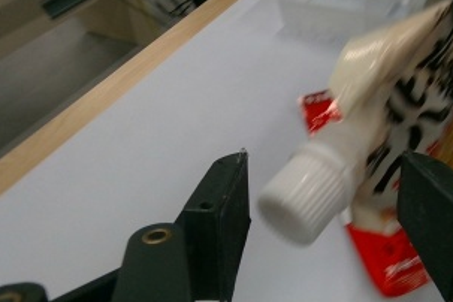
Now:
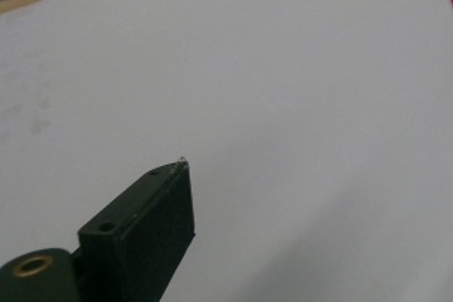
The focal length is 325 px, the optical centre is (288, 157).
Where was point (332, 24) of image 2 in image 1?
hidden
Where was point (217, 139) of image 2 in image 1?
out of view
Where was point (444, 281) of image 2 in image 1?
out of view
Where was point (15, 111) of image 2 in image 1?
out of view
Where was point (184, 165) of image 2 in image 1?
on the gripper
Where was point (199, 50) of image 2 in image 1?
hidden
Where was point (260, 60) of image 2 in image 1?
hidden
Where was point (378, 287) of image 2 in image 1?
out of view
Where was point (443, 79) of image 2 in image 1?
[324, 271]
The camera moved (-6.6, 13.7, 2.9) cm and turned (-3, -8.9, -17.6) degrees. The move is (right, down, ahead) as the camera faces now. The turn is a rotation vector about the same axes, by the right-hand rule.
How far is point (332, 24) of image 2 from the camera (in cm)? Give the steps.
Match in image 1: hidden, so can't triangulate
Depth ≈ 26.6 cm
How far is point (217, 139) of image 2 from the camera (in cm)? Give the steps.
Match in image 1: out of view, so can't triangulate
Depth ≈ 19.5 cm
